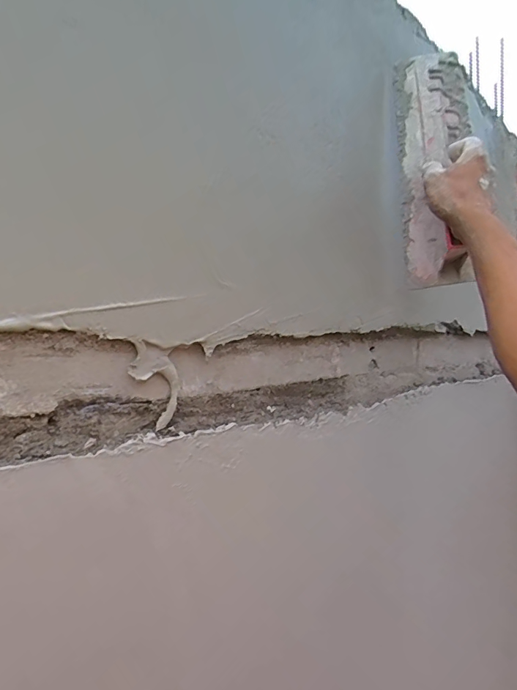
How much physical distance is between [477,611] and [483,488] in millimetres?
361

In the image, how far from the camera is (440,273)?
55.8cm

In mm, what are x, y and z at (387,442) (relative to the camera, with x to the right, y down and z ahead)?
(310, 235, 1023)

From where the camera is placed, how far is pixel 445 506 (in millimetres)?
1016

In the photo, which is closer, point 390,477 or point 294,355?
point 294,355

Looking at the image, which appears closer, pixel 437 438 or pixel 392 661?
pixel 437 438

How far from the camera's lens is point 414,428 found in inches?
38.06

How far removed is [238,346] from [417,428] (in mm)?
693

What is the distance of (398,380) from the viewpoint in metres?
0.64

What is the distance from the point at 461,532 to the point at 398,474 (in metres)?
0.20

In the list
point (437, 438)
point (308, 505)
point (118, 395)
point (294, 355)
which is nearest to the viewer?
point (118, 395)

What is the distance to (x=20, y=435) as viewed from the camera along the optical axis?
11.44 inches

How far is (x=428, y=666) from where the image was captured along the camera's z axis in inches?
42.95

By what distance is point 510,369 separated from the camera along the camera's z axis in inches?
15.18

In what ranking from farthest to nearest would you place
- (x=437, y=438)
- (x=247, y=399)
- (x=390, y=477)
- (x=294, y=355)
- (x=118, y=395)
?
(x=390, y=477), (x=437, y=438), (x=294, y=355), (x=247, y=399), (x=118, y=395)

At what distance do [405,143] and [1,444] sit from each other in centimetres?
56.9

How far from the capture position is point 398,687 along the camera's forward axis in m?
1.11

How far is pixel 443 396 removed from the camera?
0.87 m

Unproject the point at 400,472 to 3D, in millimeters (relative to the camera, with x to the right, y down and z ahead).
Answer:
(347, 311, 1042)

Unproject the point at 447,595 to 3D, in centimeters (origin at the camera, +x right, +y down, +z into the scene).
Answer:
(47.5, 63.0, 107.0)

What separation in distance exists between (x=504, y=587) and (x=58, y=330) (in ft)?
3.98

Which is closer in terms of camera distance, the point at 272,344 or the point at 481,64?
the point at 272,344

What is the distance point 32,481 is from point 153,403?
0.341 ft
